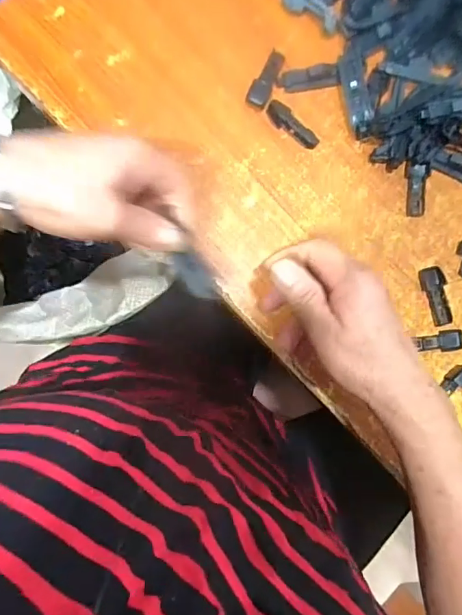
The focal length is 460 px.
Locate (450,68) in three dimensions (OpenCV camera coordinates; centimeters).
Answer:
(19.1, -20.8, 40.0)

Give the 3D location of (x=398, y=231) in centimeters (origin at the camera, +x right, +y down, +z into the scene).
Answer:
(14.5, -6.6, 39.6)

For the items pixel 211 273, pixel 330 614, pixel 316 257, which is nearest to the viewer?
pixel 330 614

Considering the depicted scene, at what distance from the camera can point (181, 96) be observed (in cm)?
38.6

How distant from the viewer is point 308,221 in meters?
0.390

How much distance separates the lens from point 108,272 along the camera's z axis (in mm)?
519

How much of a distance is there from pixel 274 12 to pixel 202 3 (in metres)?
0.061

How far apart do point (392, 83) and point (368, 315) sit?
243 mm

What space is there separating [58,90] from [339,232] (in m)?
0.257

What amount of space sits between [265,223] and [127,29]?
196mm

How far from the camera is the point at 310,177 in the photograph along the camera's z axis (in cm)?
39.4

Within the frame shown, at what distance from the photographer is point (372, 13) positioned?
39.8 cm

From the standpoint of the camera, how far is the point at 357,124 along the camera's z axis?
390 millimetres

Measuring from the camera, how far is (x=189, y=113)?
0.385 m

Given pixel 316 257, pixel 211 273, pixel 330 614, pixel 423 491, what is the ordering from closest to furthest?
pixel 330 614 < pixel 423 491 < pixel 316 257 < pixel 211 273

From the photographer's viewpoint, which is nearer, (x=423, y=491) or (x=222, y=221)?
(x=423, y=491)

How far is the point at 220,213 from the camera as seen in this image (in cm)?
38.3

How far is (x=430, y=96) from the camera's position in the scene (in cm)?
37.9

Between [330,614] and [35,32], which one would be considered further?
[35,32]

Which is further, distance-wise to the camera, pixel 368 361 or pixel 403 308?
pixel 403 308

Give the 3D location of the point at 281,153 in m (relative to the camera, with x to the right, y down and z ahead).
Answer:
(0.043, -0.131, 0.393)

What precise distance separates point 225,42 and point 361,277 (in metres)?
0.243

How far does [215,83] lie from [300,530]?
34.3 cm
